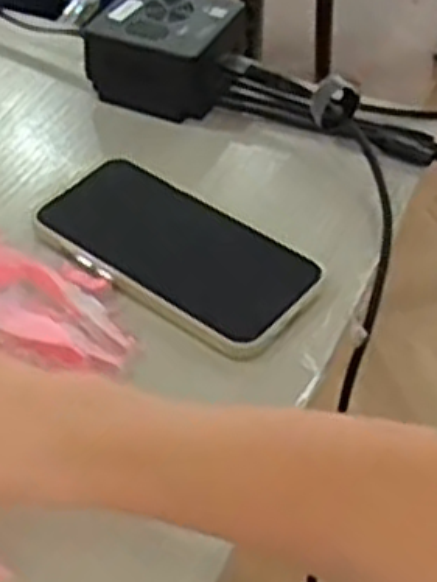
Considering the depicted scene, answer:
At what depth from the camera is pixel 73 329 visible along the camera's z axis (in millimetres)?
474

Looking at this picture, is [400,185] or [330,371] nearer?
[330,371]

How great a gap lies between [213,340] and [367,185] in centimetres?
13.7

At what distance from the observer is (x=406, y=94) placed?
2.009 meters

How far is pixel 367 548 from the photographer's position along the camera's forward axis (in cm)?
34.2

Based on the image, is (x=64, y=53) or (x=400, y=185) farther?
(x=64, y=53)

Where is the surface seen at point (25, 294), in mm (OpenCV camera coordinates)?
(-92, 2, 488)

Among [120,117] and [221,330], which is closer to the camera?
[221,330]

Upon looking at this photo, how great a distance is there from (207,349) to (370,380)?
3.095 feet

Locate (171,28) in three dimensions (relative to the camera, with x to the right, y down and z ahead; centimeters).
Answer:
(-2.7, -15.3, 59.2)

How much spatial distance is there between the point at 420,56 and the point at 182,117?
146.8 centimetres

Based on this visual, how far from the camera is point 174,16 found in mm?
599

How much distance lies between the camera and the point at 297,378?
1.550 feet

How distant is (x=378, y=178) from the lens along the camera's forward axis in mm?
555

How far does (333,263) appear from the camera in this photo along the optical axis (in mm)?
516

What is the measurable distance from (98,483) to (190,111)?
0.327 metres

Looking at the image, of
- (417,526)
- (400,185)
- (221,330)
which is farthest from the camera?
(400,185)

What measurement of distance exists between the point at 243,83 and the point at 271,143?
43 mm

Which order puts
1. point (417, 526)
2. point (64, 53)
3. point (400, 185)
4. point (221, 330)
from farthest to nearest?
point (64, 53) → point (400, 185) → point (221, 330) → point (417, 526)

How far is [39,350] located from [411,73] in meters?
1.660

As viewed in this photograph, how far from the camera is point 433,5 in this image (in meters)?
1.997

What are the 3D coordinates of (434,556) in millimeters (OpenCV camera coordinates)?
(69, 85, 343)

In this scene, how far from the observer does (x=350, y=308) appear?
1.626 feet
